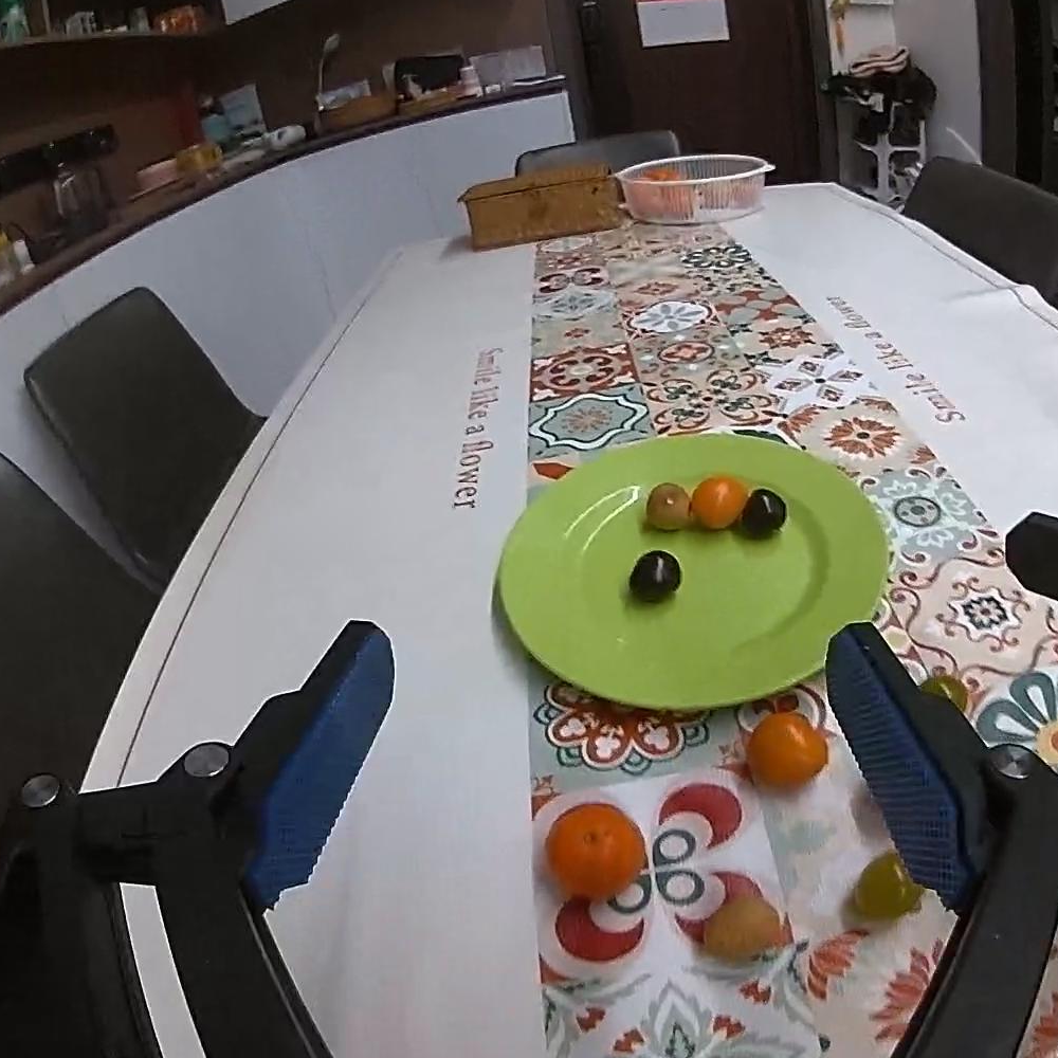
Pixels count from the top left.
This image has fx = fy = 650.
<question>Which image half, left or right, should the arm drop a lid in so it shares a side with the part of the green plate at (749, 623)?
A: left
B: right</question>
<answer>B</answer>
<question>After the wrist spins the camera 360 degrees about its viewing axis, where does the green plate at (749, 623) appear, right or left?
A: right
B: left</question>
<answer>A</answer>
<question>Of two statements, 'the tan round fruit at (743, 929) is left of the centre' and 'the tan round fruit at (743, 929) is right of the centre', which is false, the first or the second?
A: the second
B: the first</question>
<answer>B</answer>
